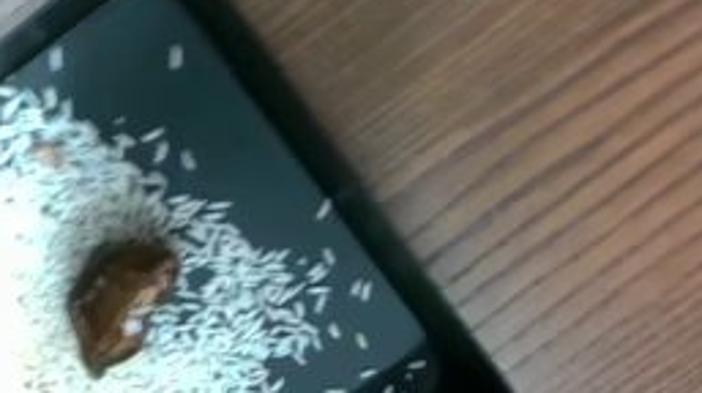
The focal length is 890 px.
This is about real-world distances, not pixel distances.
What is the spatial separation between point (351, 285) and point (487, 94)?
73 mm

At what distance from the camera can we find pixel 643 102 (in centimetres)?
30.1

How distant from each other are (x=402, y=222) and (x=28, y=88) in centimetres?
12.5

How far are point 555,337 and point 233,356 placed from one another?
111 millimetres

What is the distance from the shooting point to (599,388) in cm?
32.8

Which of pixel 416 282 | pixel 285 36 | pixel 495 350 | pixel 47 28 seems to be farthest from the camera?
pixel 495 350

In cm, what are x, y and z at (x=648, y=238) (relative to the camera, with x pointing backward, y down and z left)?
(-31.6, 1.4, -9.6)

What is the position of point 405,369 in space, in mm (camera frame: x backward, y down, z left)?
(-304, 58, -17)

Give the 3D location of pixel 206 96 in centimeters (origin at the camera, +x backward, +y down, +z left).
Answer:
(-26.2, -3.0, 4.3)

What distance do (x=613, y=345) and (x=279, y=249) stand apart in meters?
0.123

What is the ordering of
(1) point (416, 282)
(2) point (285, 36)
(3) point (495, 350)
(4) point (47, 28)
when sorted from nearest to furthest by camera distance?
(4) point (47, 28) → (2) point (285, 36) → (1) point (416, 282) → (3) point (495, 350)

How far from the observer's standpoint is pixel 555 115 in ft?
0.968

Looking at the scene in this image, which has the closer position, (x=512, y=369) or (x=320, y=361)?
(x=320, y=361)

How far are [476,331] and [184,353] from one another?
0.324ft

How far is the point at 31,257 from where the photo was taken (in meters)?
0.260

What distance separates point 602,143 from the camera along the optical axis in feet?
0.989

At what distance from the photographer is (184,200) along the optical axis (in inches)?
10.56

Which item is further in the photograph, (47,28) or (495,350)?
(495,350)

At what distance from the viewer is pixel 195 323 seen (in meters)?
0.280

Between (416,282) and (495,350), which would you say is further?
(495,350)

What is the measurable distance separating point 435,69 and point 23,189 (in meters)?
0.131

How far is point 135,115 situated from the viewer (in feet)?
0.845

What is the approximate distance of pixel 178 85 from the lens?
0.850 ft
